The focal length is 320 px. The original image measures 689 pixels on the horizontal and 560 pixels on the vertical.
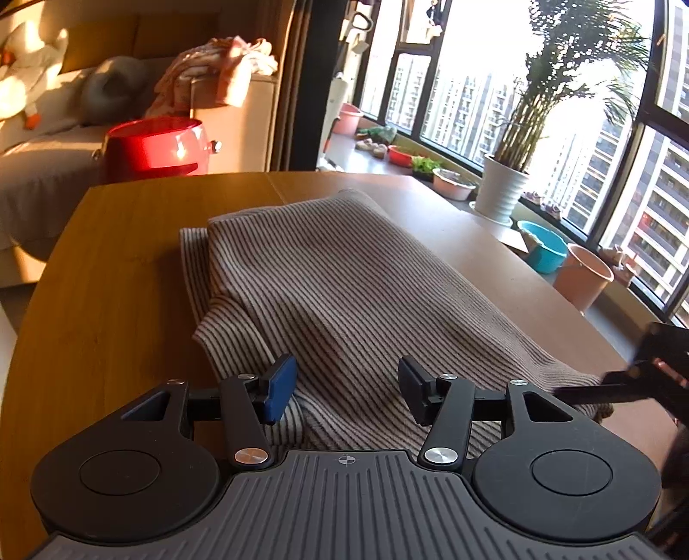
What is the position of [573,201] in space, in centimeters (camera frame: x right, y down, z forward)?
(148.7, -53.2, 164.3)

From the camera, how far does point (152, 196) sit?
333 mm

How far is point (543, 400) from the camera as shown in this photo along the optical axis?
0.248ft

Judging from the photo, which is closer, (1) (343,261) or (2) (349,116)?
(1) (343,261)

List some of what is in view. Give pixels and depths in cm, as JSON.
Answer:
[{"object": "striped garment", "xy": [344, 280], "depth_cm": 20.0}, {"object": "wooden table", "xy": [129, 267], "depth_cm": 22.7}, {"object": "red pot", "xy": [154, 147], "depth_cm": 48.4}]

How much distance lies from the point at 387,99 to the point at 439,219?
3.437 meters

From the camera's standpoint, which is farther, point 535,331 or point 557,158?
point 557,158

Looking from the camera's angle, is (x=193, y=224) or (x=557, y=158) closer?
(x=193, y=224)

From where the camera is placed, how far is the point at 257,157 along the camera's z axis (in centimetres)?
88.2

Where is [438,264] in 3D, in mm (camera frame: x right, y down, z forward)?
(75, -15, 248)

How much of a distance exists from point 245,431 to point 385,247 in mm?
188

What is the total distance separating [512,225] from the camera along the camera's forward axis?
1.834m

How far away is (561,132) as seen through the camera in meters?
1.549

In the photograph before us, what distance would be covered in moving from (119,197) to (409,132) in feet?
10.450

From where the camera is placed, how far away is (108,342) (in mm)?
167

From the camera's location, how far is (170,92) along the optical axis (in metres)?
0.704

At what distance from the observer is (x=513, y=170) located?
1.599 metres

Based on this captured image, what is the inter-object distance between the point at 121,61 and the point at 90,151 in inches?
22.61
